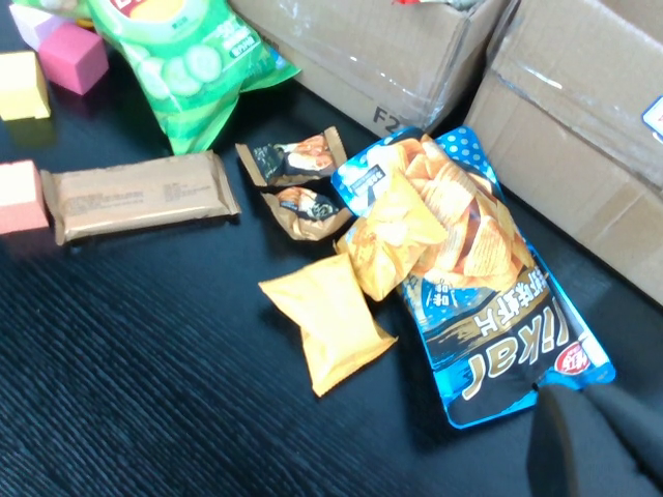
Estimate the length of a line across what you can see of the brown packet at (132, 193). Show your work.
Actual size ≈ 13.1 cm
Edges: (49, 208), (226, 177)
Size in the image = √((226 - 49)² + (208 - 177)²) = 180 px
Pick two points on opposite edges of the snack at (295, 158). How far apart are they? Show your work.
Actual size ≈ 8.4 cm
Edges: (245, 168), (344, 150)
Size in the image = √((344 - 245)² + (168 - 150)²) = 101 px
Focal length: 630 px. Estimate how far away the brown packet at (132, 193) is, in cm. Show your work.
Depth = focal length × actual size / size in the image = 630 × 13.1 / 180 = 45.9 cm
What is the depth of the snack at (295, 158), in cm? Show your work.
Depth = focal length × actual size / size in the image = 630 × 8.4 / 101 = 52.4 cm
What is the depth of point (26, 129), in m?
0.506
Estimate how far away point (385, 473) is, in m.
0.425
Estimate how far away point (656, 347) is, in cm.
50.5
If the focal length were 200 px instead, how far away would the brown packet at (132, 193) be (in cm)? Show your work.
Depth = focal length × actual size / size in the image = 200 × 13.1 / 180 = 14.6 cm
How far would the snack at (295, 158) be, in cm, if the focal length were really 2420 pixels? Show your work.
Depth = focal length × actual size / size in the image = 2420 × 8.4 / 101 = 201.3 cm
